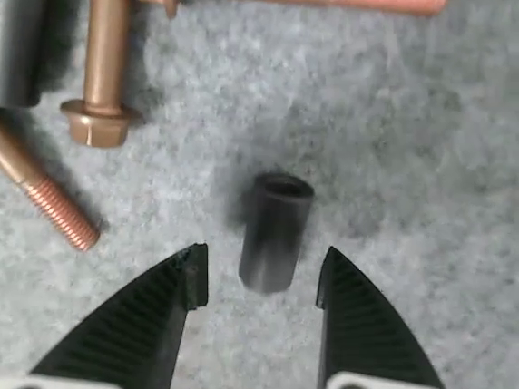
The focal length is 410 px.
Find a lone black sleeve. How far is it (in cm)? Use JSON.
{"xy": [276, 231], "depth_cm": 11.8}
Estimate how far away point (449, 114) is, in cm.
12.0
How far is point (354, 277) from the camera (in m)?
0.110
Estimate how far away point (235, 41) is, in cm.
11.3
